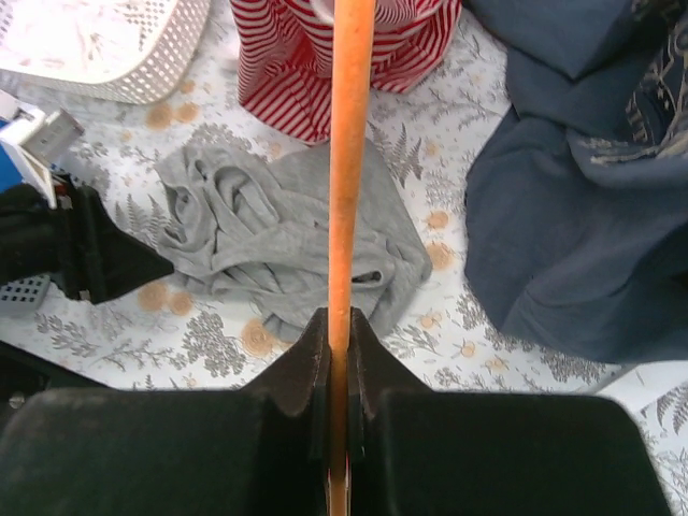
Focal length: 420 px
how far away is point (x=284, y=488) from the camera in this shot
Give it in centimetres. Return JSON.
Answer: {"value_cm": 5.1}
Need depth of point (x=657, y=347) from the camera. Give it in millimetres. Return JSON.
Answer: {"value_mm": 253}
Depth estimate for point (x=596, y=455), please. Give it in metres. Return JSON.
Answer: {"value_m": 0.031}
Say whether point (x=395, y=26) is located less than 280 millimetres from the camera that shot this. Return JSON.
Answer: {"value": false}
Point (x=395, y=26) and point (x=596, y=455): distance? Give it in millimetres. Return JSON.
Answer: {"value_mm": 420}
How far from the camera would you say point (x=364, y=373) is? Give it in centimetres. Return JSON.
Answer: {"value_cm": 8.6}
